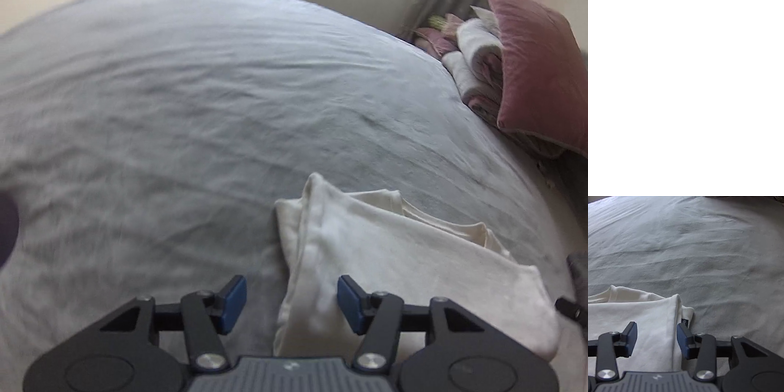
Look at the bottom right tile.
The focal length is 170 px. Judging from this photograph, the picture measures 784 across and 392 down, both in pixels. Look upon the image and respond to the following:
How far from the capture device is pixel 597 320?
0.736 feet

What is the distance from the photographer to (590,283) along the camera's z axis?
315 mm

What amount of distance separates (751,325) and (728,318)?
0.111 ft

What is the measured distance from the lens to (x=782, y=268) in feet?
0.92

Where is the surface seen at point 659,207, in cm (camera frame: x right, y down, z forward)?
(-10.3, -37.3, 64.6)

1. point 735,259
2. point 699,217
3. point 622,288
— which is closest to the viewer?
point 622,288

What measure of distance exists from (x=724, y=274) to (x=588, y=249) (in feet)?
1.36

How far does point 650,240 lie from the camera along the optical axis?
0.41 m

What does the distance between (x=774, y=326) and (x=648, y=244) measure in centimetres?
33.4

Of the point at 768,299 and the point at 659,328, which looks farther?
the point at 768,299

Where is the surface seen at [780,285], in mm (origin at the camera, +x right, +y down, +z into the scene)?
(163, -11, 254)

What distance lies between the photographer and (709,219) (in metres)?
0.47

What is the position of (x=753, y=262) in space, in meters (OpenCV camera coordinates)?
(0.131, -0.058, 0.302)

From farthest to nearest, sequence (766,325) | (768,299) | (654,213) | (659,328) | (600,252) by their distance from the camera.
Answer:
1. (654,213)
2. (600,252)
3. (768,299)
4. (766,325)
5. (659,328)

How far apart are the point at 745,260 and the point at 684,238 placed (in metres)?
0.16

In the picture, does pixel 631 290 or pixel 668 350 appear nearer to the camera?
pixel 668 350

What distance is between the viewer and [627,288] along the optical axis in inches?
10.79

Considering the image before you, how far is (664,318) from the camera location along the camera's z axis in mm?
188

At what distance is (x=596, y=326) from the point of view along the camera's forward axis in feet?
0.69

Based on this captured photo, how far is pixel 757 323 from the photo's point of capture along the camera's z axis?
0.21m

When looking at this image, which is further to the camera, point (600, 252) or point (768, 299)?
point (600, 252)

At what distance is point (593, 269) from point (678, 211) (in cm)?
37.0

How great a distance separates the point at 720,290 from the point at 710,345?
185 millimetres
